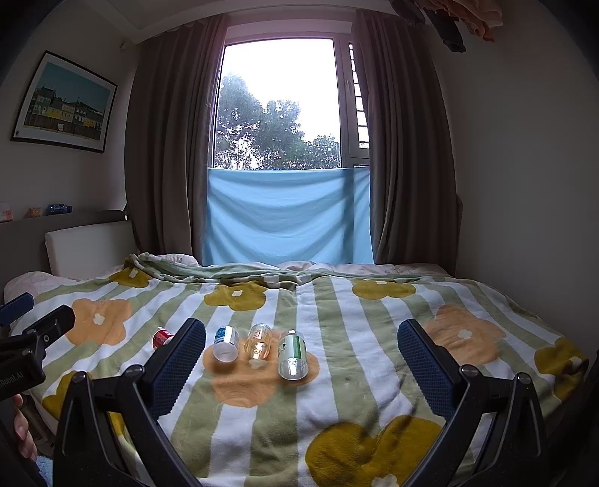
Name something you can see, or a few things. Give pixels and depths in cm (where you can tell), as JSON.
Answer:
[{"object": "green-labelled cup", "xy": [292, 354], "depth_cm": 43.0}, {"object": "clear amber-tinted cup", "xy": [258, 341]}, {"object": "blue-labelled cup", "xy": [226, 343], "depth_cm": 48.3}, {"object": "bed", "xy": [374, 299], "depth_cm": 74.9}, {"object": "red-labelled cup", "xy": [162, 338]}]

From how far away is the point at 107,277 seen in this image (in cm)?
76.0

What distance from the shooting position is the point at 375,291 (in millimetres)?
800

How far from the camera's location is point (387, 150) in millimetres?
1175

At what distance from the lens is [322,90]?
1.290m

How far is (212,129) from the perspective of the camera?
4.102 feet

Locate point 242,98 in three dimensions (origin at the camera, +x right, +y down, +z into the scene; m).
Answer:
(-0.395, -1.087, 1.282)

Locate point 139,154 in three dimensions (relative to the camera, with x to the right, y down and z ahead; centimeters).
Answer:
(-103.8, -65.6, 111.9)

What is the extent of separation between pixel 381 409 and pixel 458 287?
600 millimetres

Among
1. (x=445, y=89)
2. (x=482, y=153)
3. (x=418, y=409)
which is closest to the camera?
(x=418, y=409)

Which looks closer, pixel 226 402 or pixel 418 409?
pixel 418 409

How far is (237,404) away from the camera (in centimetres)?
35.6

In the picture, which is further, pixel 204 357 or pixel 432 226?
pixel 432 226

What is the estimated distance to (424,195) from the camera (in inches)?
48.18

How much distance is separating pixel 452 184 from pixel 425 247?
0.444 meters

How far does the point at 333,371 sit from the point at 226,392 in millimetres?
229

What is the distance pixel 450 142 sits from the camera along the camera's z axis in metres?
1.087

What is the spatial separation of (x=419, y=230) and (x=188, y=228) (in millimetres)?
1385
